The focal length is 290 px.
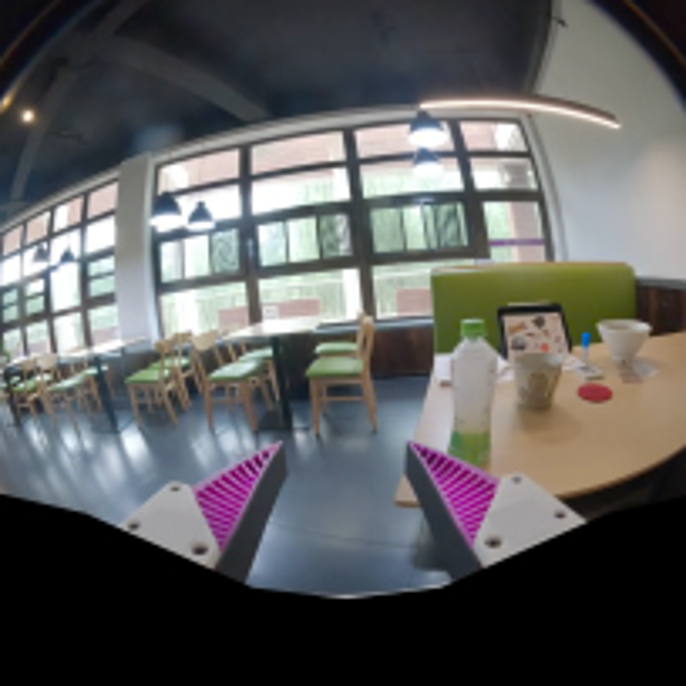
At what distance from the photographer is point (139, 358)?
9.623 feet

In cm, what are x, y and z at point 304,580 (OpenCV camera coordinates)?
(-15.5, 93.6, 85.7)

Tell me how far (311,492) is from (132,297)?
115.98 inches

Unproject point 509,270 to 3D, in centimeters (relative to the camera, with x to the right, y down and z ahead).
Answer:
(82.5, -35.2, 126.2)

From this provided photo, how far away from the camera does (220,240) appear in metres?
3.22

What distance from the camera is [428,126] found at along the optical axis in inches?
65.23

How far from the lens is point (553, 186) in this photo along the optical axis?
7.552 ft

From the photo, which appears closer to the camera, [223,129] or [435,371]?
[435,371]

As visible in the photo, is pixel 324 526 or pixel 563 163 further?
pixel 563 163

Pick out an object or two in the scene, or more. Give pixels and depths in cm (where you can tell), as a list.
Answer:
- counter [610, 428]
- translucent whitish plastic bottle [475, 385]: 30.5 cm
- small pale cup [539, 378]: 41.6 cm
- standing sign [532, 327]: 78.2 cm

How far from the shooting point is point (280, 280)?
11.143 ft

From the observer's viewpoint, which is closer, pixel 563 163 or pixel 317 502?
pixel 317 502

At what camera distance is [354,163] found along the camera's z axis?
300.2 cm

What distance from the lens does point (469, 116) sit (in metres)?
2.50

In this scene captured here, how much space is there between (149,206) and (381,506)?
3.77 m

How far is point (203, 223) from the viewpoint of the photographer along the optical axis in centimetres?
246.7

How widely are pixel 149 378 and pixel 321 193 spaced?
270.7cm

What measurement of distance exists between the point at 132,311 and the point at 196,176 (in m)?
1.89
